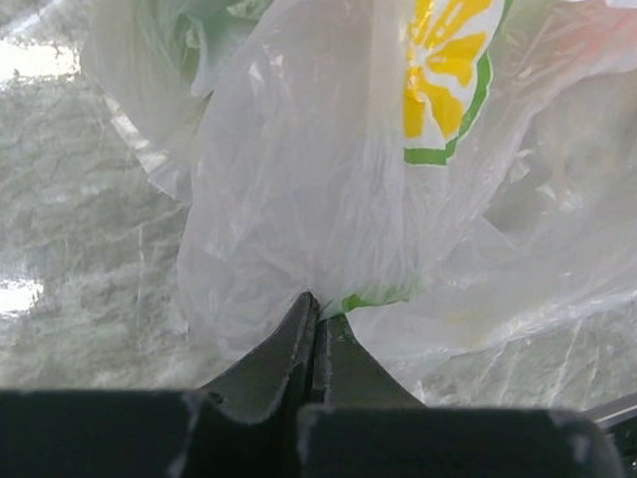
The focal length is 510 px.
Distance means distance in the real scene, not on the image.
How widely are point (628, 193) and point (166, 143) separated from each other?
1.007ft

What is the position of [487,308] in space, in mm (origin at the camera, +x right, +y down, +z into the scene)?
(111, 45, 328)

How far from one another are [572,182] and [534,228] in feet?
0.134

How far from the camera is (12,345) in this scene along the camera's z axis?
0.768 ft

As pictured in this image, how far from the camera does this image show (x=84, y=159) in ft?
0.757

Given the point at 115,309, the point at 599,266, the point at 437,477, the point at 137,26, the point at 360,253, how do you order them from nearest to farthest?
the point at 437,477, the point at 360,253, the point at 137,26, the point at 115,309, the point at 599,266

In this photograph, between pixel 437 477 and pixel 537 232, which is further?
pixel 537 232

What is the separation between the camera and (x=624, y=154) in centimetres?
34.1

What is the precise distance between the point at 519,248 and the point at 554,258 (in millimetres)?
31

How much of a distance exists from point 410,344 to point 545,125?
160mm

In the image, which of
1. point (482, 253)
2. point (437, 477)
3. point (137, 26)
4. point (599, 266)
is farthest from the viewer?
point (599, 266)

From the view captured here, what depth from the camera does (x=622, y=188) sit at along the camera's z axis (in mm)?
344

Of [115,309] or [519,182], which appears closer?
[115,309]

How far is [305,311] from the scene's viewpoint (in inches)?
5.02

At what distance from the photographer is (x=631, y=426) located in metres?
0.402

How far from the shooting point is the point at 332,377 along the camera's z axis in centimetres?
8.6

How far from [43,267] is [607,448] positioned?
0.808 feet

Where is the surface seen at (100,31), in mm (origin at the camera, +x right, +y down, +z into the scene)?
(-94, -89, 224)

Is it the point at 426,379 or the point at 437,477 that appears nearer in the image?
the point at 437,477

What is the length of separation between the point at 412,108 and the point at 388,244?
36 mm

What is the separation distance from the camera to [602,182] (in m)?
0.339

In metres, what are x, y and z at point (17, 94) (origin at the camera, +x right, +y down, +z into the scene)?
(-0.125, -0.060, 0.217)

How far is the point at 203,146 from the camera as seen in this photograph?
21.5 cm
